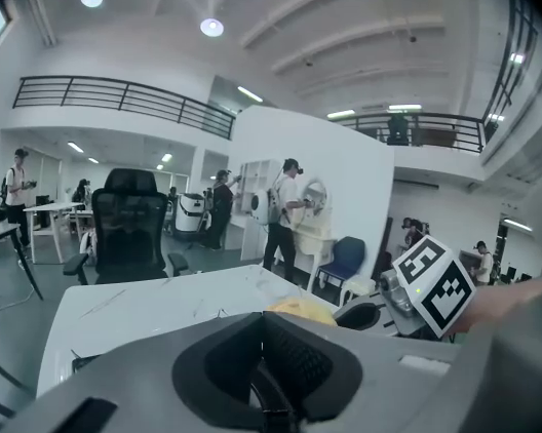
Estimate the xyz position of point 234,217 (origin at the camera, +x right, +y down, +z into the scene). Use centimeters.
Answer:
(-72.6, 0.5, 305.5)

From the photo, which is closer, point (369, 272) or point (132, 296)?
point (132, 296)

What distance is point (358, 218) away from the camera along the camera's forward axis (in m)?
1.94

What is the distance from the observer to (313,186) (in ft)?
7.84

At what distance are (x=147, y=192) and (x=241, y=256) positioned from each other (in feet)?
6.47

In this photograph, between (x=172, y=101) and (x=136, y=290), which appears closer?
(x=136, y=290)

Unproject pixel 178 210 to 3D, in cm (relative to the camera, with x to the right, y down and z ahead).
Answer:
(-201.4, -15.8, 307.7)

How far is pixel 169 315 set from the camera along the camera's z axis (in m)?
0.27

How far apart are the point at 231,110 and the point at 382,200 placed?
5.34 metres

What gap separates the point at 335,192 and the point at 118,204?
2.38m

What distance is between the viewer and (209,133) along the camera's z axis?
12.550 feet

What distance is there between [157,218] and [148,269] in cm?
37.6

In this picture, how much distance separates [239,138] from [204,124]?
1.08 metres

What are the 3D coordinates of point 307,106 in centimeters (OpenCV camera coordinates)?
(156.9, -471.2, 595.6)

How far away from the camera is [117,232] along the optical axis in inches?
29.15

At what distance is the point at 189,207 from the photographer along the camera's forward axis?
3063 mm

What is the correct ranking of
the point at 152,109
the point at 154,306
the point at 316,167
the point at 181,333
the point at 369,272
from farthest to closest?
the point at 152,109 → the point at 316,167 → the point at 369,272 → the point at 154,306 → the point at 181,333

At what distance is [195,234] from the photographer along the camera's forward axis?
317.6 cm

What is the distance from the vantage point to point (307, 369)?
0.06 metres

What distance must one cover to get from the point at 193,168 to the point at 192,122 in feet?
4.26

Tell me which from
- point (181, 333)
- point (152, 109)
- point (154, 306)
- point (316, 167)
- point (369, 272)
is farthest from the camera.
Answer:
point (152, 109)

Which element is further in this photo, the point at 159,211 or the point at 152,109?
the point at 152,109

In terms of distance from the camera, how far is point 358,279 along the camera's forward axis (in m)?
1.58
